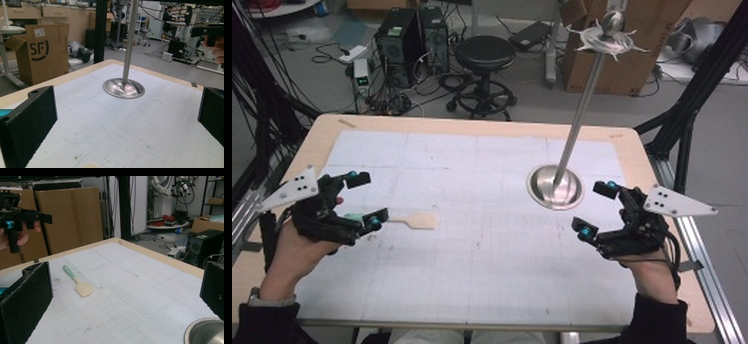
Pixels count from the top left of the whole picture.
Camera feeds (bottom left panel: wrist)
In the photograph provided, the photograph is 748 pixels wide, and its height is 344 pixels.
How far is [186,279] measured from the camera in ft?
1.525

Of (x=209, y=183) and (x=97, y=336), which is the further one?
(x=209, y=183)

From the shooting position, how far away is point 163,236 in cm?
300.8

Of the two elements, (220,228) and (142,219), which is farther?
(142,219)

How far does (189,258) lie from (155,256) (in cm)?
137.2

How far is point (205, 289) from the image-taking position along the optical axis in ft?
0.288

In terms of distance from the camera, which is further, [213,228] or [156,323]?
[213,228]

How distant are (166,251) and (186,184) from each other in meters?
1.737

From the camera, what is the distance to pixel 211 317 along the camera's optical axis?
0.333m

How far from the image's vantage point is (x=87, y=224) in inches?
87.98

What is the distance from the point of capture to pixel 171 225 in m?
3.230

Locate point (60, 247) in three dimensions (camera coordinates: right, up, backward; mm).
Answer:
(-694, 162, -2128)

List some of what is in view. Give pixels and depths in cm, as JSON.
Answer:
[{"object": "spatula", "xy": [78, 281], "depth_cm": 49.5}]

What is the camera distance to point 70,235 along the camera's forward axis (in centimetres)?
214.8

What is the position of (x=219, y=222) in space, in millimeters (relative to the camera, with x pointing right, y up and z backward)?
(1652, 570, -2472)

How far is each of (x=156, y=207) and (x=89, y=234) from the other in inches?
76.11

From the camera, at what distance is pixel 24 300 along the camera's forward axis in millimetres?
64

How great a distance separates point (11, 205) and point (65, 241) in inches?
71.31
